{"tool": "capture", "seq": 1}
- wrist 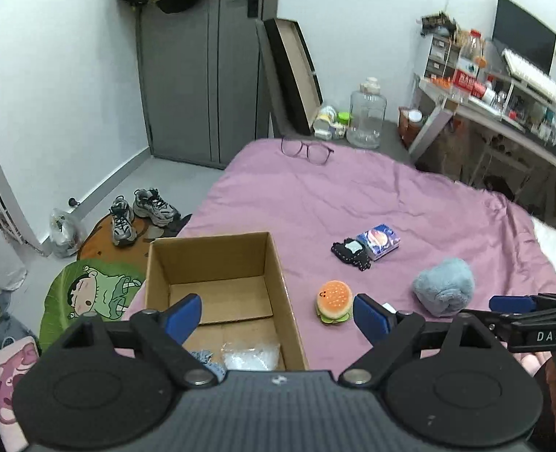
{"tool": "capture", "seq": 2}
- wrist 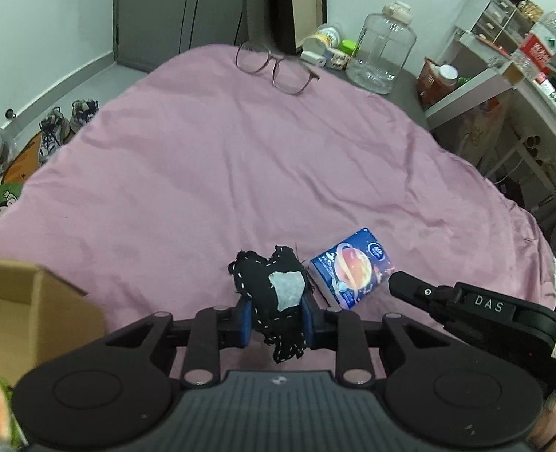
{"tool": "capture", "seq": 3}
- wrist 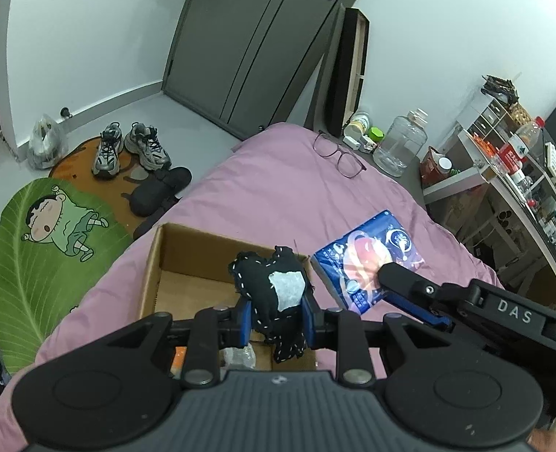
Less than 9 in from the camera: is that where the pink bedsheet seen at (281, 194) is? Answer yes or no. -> no
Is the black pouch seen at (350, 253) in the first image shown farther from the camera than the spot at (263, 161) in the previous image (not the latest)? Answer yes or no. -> yes
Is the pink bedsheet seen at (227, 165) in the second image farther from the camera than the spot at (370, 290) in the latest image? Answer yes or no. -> yes
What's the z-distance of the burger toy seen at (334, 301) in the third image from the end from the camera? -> 13.9 in
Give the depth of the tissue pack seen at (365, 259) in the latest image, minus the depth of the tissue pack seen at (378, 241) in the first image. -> -11.2 in
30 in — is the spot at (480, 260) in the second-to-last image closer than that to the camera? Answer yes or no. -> yes
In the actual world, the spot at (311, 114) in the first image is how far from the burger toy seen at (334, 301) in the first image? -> 29.6 in
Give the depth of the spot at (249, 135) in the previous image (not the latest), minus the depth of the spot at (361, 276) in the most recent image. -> 4.9 in
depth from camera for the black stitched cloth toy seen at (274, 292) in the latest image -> 5.3 in
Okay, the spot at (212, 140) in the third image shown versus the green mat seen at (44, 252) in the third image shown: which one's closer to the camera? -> the green mat seen at (44, 252) in the third image shown
